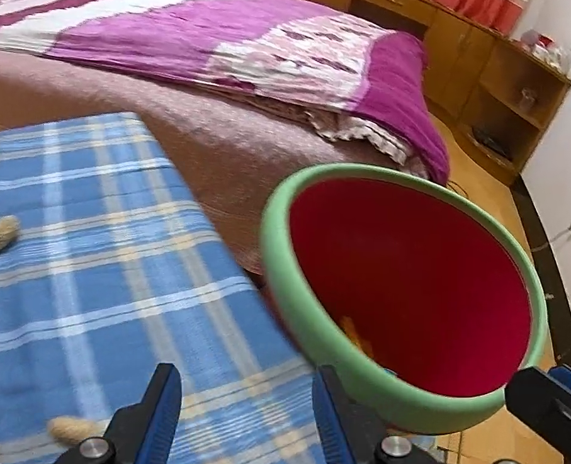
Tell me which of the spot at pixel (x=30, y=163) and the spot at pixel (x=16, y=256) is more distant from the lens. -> The spot at pixel (x=30, y=163) is deeper.
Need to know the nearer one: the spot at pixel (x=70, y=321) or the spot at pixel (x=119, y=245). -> It's the spot at pixel (x=70, y=321).
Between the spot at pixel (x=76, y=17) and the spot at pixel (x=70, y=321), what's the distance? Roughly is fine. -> It comes to 1043 millimeters.
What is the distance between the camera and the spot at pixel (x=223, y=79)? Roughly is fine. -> Maybe 679 millimeters.
